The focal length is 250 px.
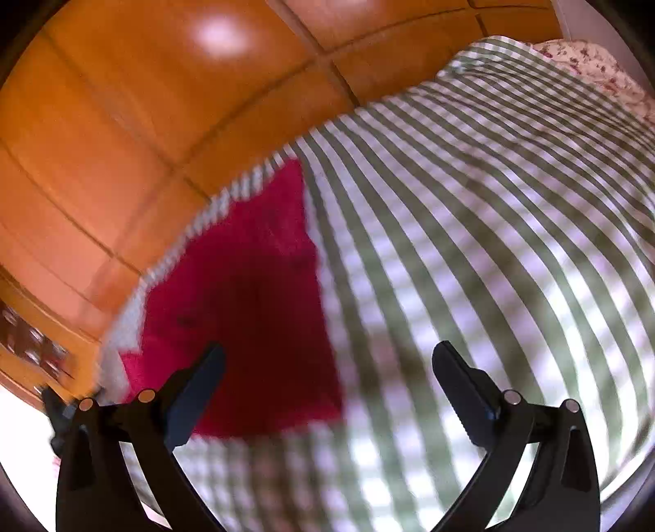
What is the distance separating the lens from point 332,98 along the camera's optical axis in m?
0.406

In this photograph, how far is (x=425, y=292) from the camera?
170 millimetres

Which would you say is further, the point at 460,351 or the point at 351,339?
the point at 351,339

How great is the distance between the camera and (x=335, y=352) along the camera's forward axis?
18.0 cm

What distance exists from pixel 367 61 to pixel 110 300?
3.529ft

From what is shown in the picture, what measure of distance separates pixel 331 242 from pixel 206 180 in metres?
0.400

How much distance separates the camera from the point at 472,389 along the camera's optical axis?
0.222ft

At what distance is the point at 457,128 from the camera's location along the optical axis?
252 mm

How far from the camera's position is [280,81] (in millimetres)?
373

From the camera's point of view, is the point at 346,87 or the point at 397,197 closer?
the point at 397,197

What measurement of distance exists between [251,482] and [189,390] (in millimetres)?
154

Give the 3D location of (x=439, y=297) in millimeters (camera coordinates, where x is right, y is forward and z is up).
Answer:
(80, 162, -17)

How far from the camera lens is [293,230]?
276 mm

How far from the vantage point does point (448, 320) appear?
15.0cm

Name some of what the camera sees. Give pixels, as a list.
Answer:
- floral fabric (585,61)

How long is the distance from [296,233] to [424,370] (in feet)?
0.629

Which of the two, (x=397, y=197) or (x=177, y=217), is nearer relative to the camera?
(x=397, y=197)

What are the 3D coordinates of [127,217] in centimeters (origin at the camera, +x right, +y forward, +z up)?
(-51.4, 48.9, 14.5)
